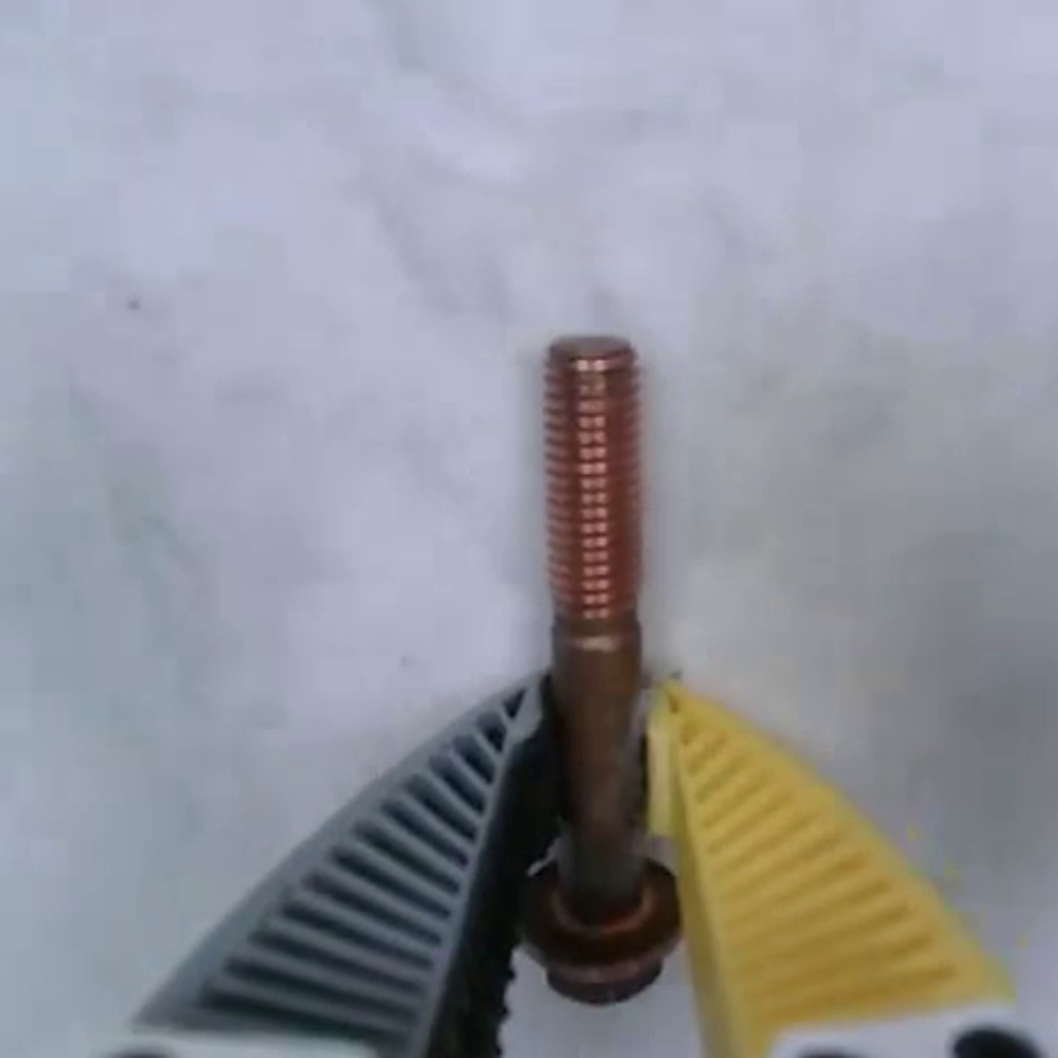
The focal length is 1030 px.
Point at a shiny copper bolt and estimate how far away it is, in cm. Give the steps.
Position in the image: (603, 901)
Opposite edges: (601, 338), (601, 1002)
Size in the image = 1002 - 338 = 664 px
Actual size ≈ 7.8 cm
Distance = focal length * actual size / size in the image = 1030 * 7.8 / 664 = 12.1 cm
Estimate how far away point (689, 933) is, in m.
0.099
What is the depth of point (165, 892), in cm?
14.3
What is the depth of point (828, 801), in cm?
10.4
